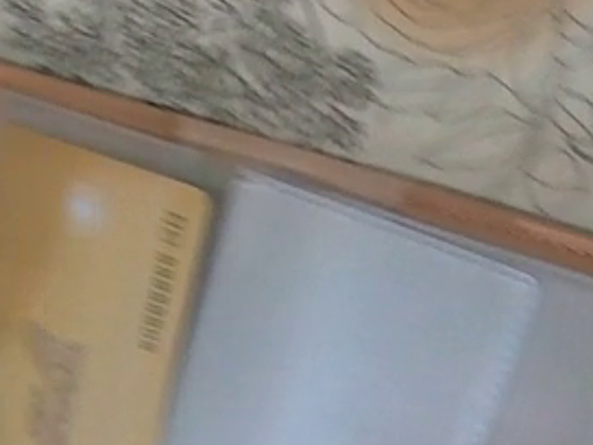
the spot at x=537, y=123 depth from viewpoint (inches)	5.3
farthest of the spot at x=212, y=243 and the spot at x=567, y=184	spot at x=212, y=243
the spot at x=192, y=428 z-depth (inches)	6.4
